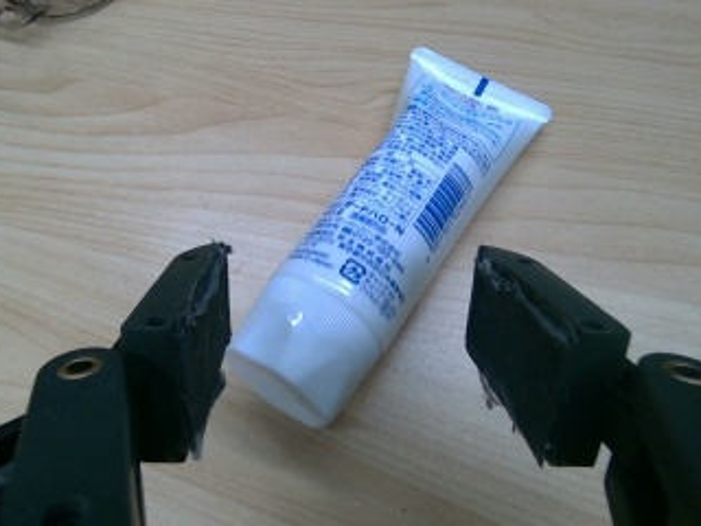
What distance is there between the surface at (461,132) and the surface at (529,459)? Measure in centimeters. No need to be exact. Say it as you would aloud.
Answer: Eleven centimetres
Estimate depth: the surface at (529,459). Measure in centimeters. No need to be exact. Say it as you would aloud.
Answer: Fourteen centimetres
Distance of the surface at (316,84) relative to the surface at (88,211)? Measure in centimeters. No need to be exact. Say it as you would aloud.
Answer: Eleven centimetres
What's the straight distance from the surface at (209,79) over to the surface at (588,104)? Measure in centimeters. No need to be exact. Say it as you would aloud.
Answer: Seventeen centimetres
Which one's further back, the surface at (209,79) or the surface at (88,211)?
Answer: The surface at (209,79)
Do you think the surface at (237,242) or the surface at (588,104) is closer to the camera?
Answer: The surface at (237,242)
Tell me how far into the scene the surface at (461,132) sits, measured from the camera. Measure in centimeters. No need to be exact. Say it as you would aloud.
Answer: Seventeen centimetres
